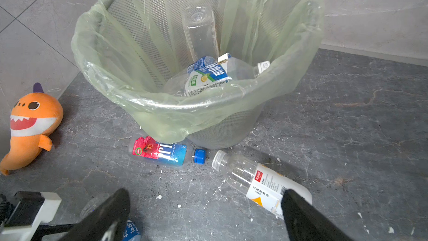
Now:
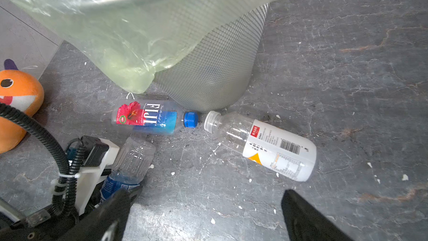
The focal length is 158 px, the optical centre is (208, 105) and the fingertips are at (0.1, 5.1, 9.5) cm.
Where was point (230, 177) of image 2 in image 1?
[233, 214]
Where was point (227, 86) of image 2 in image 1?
[236, 132]
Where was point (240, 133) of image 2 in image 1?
[244, 172]
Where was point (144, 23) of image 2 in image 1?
[191, 117]
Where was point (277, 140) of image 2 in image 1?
[277, 187]
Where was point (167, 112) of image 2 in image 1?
[179, 148]
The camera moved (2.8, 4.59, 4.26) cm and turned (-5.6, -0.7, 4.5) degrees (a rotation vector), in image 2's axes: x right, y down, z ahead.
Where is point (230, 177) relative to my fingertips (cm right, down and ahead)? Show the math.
In image 1: (233, 214)
Lens distortion: small, but non-square pixels can throw off triangulation
Depth: about 30.7 cm
Right of the camera: about 4.4 cm
Down from the camera: about 13.0 cm
From the fingertips = (right, down, depth) - fingertips = (4.4, 13.0, 30.7) - (0.1, 5.1, 9.5) = (4.3, 7.9, 21.2) cm
Between the fingers? no
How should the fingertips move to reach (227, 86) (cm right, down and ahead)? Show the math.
In image 1: (236, 132)
Lens distortion: small, but non-square pixels can throw off triangulation
Depth: about 25.3 cm
Right of the camera: about 3.1 cm
Down from the camera: about -2.9 cm
From the fingertips = (right, down, depth) - fingertips = (3.1, -2.9, 25.3) - (0.1, 5.1, 9.5) = (3.0, -8.0, 15.8) cm
Between the fingers? no
